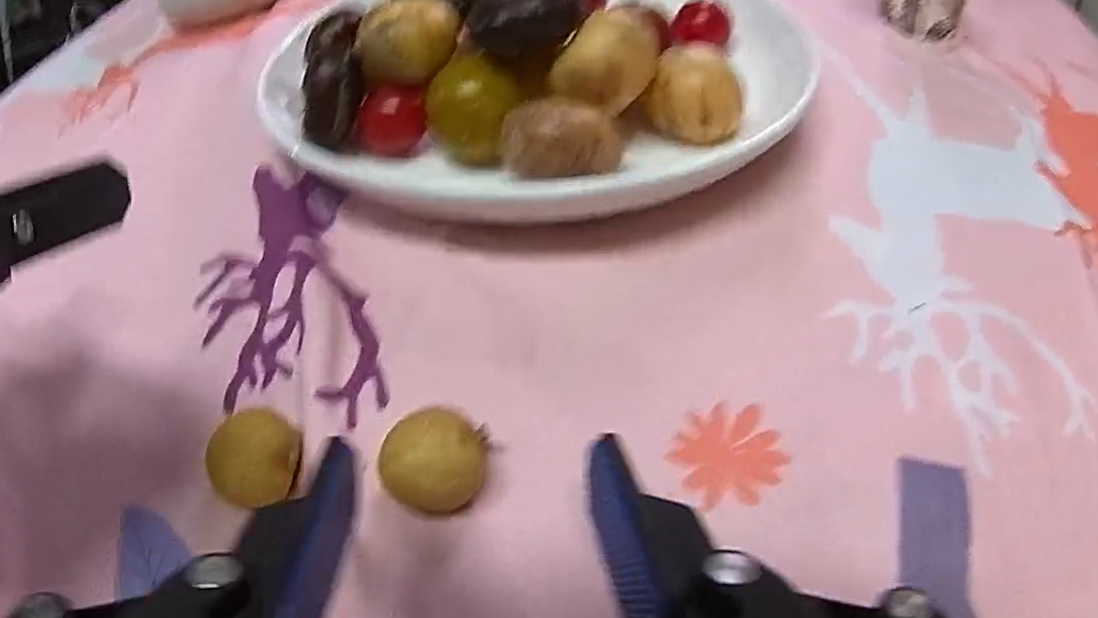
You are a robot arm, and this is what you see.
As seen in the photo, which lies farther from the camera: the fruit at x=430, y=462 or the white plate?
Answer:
the white plate
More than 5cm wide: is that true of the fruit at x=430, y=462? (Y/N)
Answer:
N
